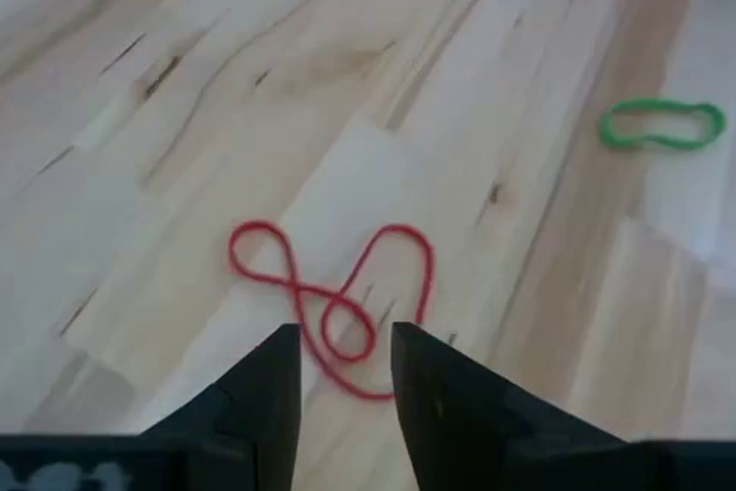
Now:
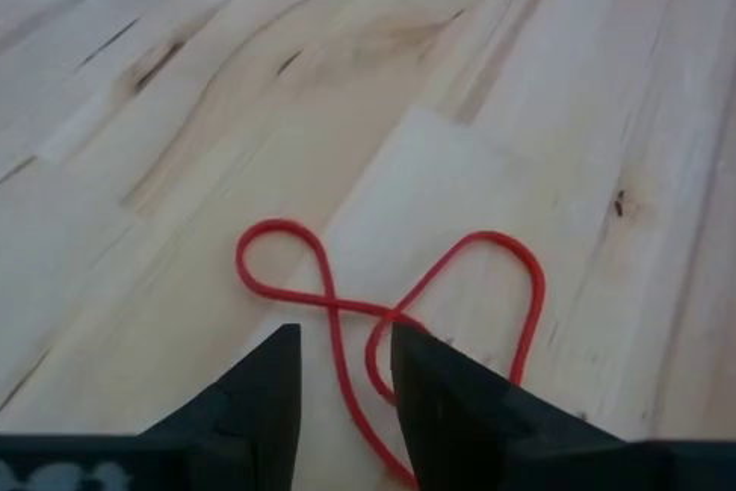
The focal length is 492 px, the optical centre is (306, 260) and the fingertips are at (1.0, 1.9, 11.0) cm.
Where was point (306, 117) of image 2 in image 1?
[274, 128]
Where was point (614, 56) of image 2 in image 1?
[504, 81]
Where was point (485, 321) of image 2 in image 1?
[396, 296]
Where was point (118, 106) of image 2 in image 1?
[133, 109]
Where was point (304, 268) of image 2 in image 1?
[276, 257]
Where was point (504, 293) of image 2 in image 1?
[408, 274]
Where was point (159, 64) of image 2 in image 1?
[163, 74]
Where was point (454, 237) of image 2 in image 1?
[375, 228]
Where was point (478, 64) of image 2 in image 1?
[404, 85]
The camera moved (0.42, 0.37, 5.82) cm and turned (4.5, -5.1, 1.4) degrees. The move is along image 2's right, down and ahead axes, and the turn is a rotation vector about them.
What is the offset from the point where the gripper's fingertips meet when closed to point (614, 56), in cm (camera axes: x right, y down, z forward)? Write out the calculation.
In image 1: (504, 81)
Lens distortion: small
Corrected for the turn = (504, 81) rotated by (-4.5, 5.1, -1.4) degrees = (547, 112)
Disparity in x = 547 - 614 = -67 px
Pixels from centre = 547 - 306 = 241 px
Depth = (focal length * move right - pixels from centre * move ahead) / disparity = (492 * 0.42 - 241 * 5.82) / (-67) = (206.64 - 1402.62) / (-67) = -1195.98 / (-67) = 17.9 cm
Right of the camera: about 11.4 cm
Down from the camera: about -7.5 cm
Offset = (right, down, depth) - fingertips = (11.4, -7.5, 17.9) - (1.0, 1.9, 11.0) = (10.4, -9.4, 6.9) cm
Would closing now pinch that exact spot? no
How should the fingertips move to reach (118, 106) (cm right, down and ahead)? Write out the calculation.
In image 1: (133, 109)
Lens distortion: small
Corrected for the turn = (133, 109) rotated by (-4.5, 5.1, -1.4) degrees = (181, 157)
Disparity in x = 181 - 118 = 63 px
Pixels from centre = 181 - 306 = -125 px
Depth = (focal length * move right - pixels from centre * move ahead) / disparity = (492 * 0.42 - (-125) * 5.82) / 63 = (206.64 - (-727.5)) / 63 = 934.14 / 63 = 14.8 cm
Right of the camera = (x - centre x) * depth / focal length = (118 - 306) * 14.8 / 492 = -5.7 cm
Down from the camera = (y - centre y) * depth / focal length = (106 - 260) * 14.8 / 492 = -4.6 cm
Offset = (right, down, depth) - fingertips = (-5.7, -4.6, 14.8) - (1.0, 1.9, 11.0) = (-6.7, -6.5, 3.8) cm
Would closing now pinch that exact spot? no
